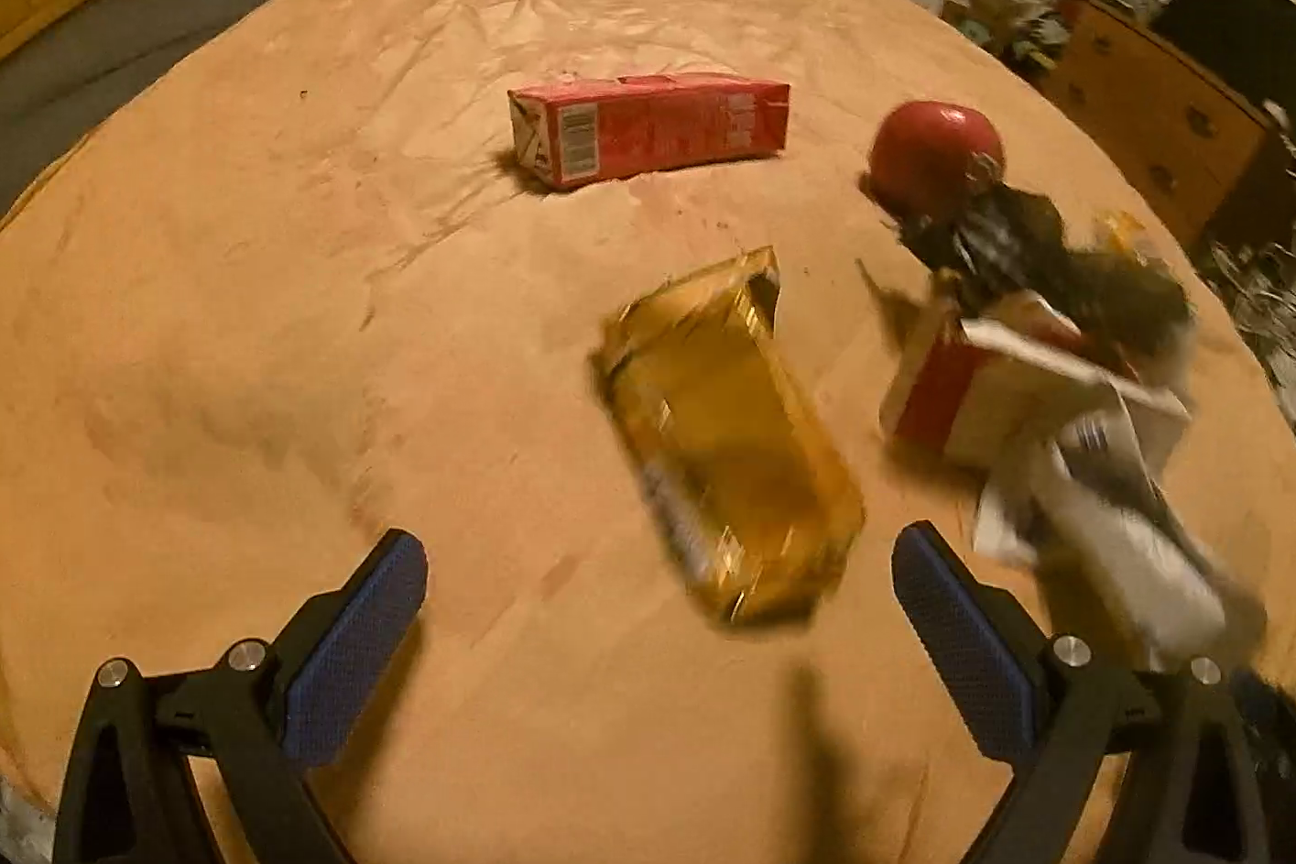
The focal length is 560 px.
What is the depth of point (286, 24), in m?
0.34
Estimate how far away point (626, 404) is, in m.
0.16
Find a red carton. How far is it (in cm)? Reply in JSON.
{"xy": [646, 127], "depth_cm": 23.9}
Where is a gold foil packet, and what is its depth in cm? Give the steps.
Location: (729, 424)
Edges: (640, 483), (820, 418)
Size in pixels = sqrt((820 - 640)**2 + (483 - 418)**2) = 191 px
Actual size ~ 5.2 cm
Depth = focal length * actual size / size in pixels = 560 * 5.2 / 191 = 15.2 cm
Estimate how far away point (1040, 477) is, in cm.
15.5
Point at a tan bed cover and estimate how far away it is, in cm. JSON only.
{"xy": [244, 344], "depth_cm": 15.0}
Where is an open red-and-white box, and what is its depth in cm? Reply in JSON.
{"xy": [995, 399], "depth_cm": 15.9}
